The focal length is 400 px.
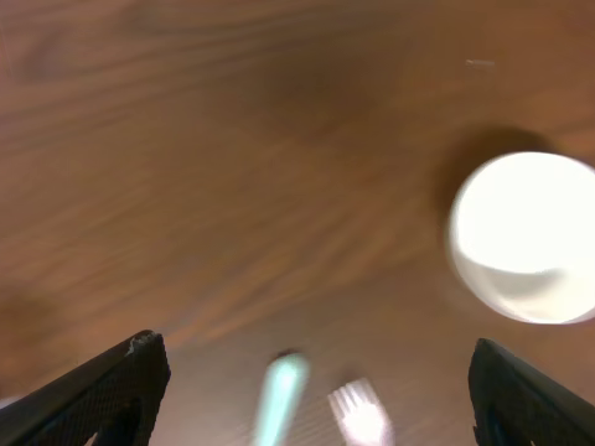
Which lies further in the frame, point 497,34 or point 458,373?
point 497,34

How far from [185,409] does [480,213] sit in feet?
0.89

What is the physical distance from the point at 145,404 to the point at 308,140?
26.8 centimetres

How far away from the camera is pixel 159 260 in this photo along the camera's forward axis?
317mm

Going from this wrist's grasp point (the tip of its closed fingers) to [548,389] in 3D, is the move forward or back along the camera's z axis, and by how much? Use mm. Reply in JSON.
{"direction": "back", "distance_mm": 28}

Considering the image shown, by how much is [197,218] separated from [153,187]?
44 millimetres

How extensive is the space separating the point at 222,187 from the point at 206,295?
86 millimetres

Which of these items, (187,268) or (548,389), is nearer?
(548,389)

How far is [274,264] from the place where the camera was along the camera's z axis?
1.035 ft

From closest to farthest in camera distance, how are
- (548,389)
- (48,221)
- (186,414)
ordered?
(548,389), (186,414), (48,221)

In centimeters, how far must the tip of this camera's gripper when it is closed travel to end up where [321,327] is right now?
21.9

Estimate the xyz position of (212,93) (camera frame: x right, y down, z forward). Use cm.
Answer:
(-7.0, -10.7, 33.6)

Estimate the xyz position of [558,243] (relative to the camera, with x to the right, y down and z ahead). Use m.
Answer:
(0.205, 0.016, 0.307)

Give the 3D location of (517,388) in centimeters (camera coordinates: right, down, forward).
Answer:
(4.0, 3.0, 7.2)

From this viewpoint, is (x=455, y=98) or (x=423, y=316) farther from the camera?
(x=455, y=98)

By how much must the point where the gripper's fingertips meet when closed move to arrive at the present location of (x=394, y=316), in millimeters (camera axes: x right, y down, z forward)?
(72, 38, 214)

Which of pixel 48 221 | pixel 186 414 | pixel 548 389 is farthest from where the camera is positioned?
pixel 48 221

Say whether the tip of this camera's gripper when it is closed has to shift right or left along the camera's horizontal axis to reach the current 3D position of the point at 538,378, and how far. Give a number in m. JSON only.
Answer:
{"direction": "right", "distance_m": 0.040}

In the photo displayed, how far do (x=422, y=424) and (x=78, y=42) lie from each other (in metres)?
0.41

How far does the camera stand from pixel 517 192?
0.31 m

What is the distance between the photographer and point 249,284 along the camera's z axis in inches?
12.35

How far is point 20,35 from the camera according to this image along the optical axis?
13.47 inches

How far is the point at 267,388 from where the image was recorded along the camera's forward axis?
0.990ft

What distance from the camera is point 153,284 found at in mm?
314

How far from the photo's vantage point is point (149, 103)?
1.097 feet

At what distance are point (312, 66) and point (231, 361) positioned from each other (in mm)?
247

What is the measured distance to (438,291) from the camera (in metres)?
0.31
